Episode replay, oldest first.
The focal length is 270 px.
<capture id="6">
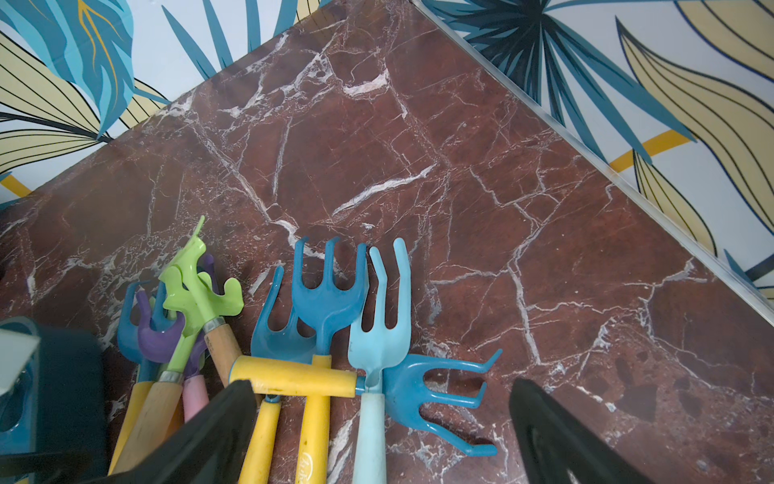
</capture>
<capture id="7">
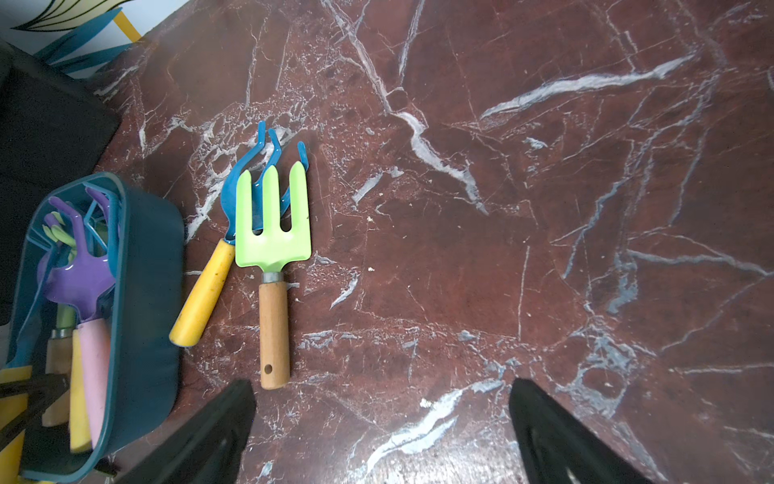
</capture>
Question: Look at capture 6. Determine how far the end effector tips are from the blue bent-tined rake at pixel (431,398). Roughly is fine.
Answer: 148 millimeters

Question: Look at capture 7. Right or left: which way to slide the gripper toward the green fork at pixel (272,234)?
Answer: Left

